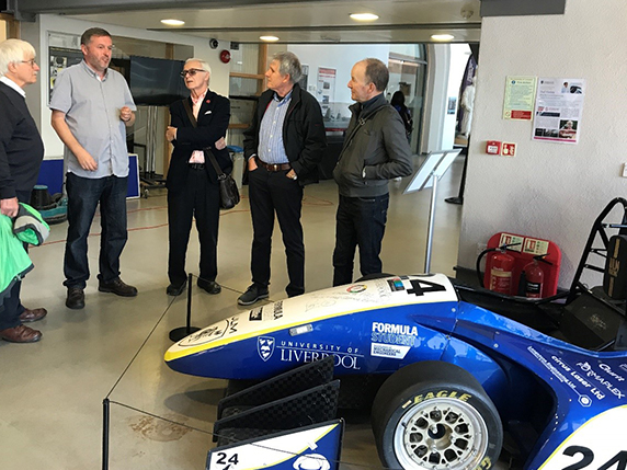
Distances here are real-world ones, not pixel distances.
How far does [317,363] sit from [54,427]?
1183 millimetres

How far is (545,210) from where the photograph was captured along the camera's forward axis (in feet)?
13.3

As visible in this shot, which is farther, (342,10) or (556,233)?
(342,10)

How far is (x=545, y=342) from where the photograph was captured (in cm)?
252

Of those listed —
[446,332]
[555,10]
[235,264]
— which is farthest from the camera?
[235,264]

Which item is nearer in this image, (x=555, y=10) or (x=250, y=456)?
(x=250, y=456)

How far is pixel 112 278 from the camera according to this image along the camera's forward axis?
173 inches

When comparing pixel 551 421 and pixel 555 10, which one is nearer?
pixel 551 421

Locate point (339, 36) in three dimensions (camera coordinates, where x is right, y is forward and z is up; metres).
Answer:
(0.31, 7.78, 2.42)

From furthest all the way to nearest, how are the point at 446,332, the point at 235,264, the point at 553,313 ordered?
1. the point at 235,264
2. the point at 553,313
3. the point at 446,332

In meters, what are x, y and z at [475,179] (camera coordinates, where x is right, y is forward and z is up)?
(1.08, 4.27, 0.37)

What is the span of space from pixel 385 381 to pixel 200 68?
2591mm

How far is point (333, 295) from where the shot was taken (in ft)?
8.92

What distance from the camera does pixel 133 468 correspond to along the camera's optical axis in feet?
7.85

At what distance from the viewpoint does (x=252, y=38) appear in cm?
876

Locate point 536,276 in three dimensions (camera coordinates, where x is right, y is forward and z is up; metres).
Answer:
(1.35, 3.87, -0.25)

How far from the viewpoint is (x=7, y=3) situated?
6.93m

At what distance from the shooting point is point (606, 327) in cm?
269

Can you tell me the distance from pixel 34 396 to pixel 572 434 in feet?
7.55

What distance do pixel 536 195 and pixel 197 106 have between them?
7.48 feet

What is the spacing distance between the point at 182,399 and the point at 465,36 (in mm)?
5565

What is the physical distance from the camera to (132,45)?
9.07 m

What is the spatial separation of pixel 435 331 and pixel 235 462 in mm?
931
